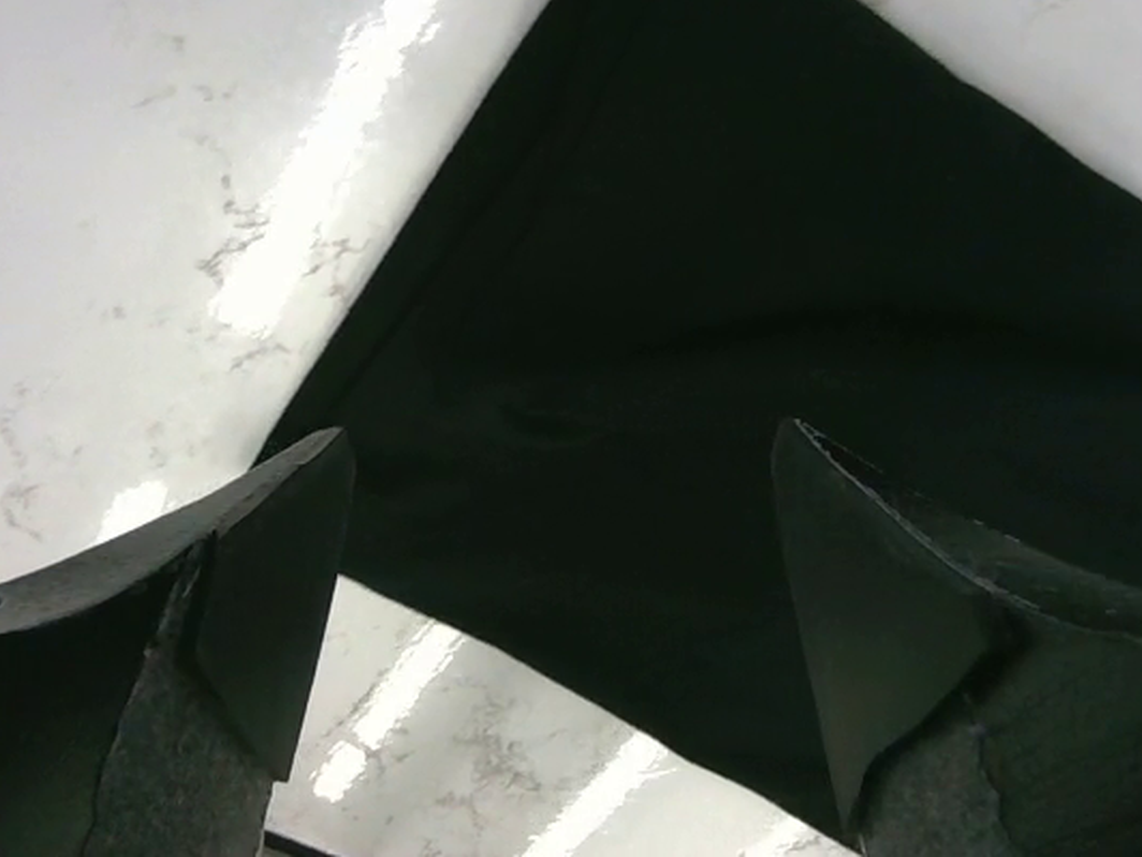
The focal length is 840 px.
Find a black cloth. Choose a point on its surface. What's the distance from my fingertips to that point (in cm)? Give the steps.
Where the fingertips would meet: pixel (558, 450), depth ~ 14.9 cm
Black cloth: pixel (720, 213), depth ~ 22.7 cm
Ahead = object depth - fingertip depth = 22.7 - 14.9 = 7.8 cm
Right of the fingertips ~ 4.3 cm
Down from the fingertips ~ -5.4 cm
Straight-line distance = sqrt(ahead**2 + right**2 + down**2) = sqrt(7.8**2 + 4.3**2 + (-5.4)**2) = 10.4 cm
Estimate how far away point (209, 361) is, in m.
0.241
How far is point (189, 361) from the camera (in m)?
0.241
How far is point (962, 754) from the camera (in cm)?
7.9
